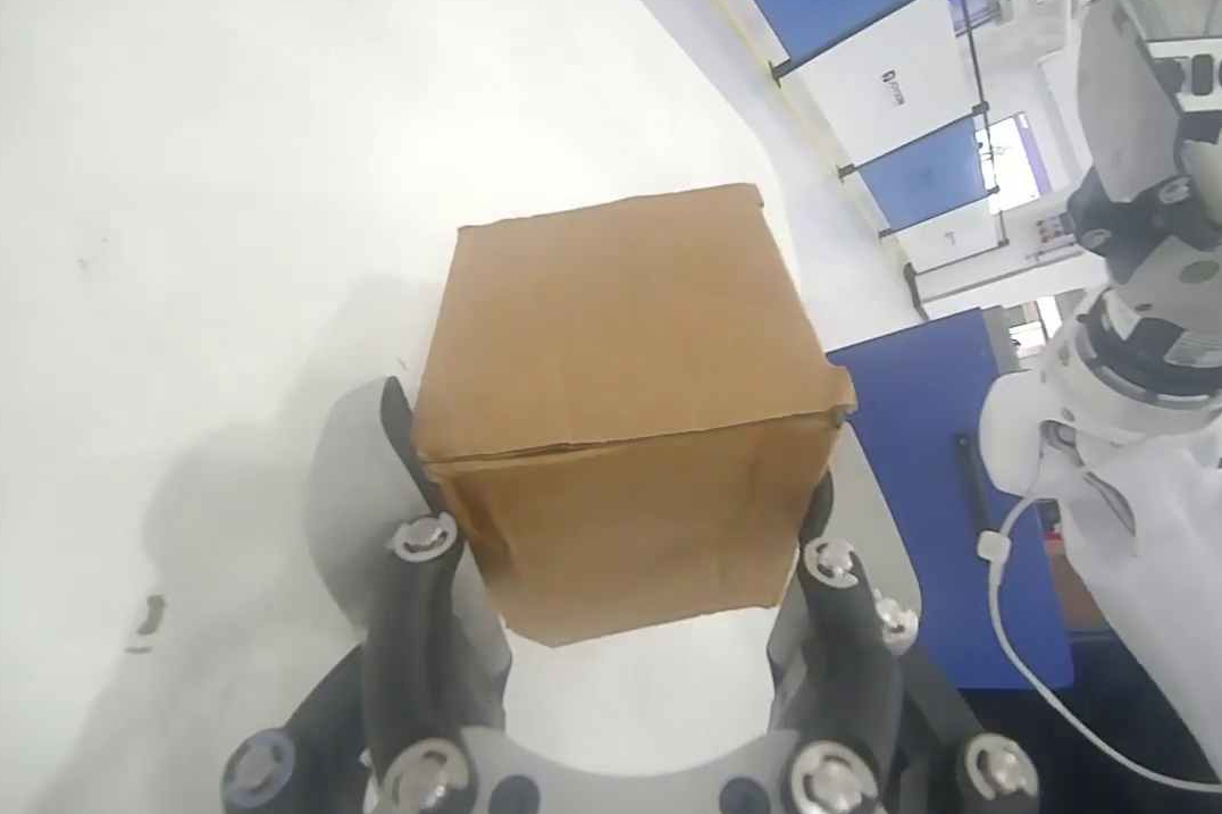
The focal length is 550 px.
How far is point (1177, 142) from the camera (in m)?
0.135
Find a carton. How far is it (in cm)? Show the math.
Location: (622, 397)
Edges: (420, 454), (847, 374)
Apparent size = sqrt((847 - 420)^2 + (454 - 374)^2) = 434 px
Actual size: about 7.5 cm
Depth = focal length * actual size / apparent size = 550 * 7.5 / 434 = 9.5 cm
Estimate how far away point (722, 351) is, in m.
0.101
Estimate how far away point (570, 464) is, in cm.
9.4
